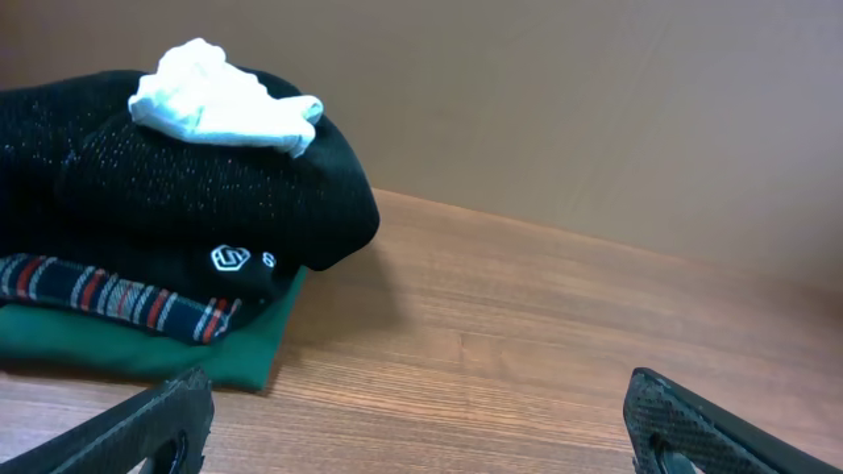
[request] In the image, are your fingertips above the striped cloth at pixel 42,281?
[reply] No.
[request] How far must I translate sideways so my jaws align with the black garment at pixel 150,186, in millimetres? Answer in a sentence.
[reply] The lateral offset of the black garment at pixel 150,186 from the gripper fingertips is 154 mm to the left.
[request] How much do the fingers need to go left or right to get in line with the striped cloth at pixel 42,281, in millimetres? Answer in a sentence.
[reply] To line the gripper up with the striped cloth at pixel 42,281, it needs to move 228 mm to the left.
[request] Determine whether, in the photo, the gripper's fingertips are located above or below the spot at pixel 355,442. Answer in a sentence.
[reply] In the photo, the gripper's fingertips are above the spot at pixel 355,442.
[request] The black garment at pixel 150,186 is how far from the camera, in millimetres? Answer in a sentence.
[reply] From the viewpoint of this photo, the black garment at pixel 150,186 is 242 mm away.
